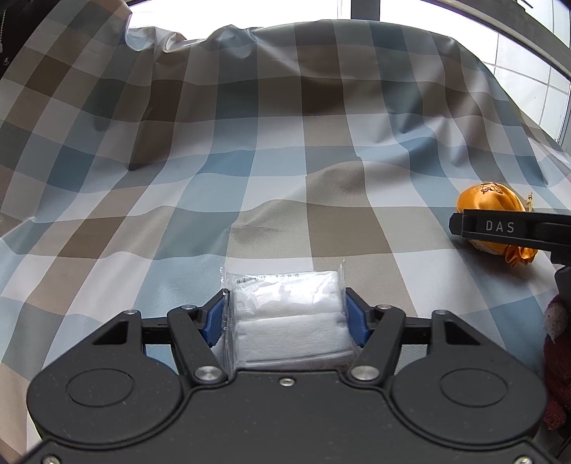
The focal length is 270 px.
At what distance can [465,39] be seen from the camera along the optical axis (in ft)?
1.72

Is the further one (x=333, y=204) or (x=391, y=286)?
(x=333, y=204)

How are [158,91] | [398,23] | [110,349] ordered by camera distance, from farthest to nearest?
1. [398,23]
2. [158,91]
3. [110,349]

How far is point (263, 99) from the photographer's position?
13.71 inches

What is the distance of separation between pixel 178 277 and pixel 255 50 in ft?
1.11

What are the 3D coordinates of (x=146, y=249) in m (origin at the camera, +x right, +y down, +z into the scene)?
(-0.115, 0.014, 0.195)

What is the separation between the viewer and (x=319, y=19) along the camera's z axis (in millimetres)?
326

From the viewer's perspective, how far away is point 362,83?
0.34 m

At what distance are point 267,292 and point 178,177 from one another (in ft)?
0.72

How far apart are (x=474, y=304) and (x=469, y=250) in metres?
0.06

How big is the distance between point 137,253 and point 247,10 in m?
0.65

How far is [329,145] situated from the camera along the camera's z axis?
12.68 inches

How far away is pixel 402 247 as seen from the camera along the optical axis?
7.74 inches

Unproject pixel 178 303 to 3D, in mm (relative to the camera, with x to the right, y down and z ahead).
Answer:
(-71, 46, 157)

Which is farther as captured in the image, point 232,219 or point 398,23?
point 398,23

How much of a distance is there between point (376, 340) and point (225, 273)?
0.393 feet

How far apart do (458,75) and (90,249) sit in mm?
585

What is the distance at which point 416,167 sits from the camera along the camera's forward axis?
28.5 cm

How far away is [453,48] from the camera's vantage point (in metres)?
0.33

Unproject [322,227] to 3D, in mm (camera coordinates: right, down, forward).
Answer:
(27, -4, 215)

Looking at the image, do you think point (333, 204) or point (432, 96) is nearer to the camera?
point (333, 204)

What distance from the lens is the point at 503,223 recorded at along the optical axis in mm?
111

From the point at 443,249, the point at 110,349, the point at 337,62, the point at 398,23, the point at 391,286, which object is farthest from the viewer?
the point at 398,23
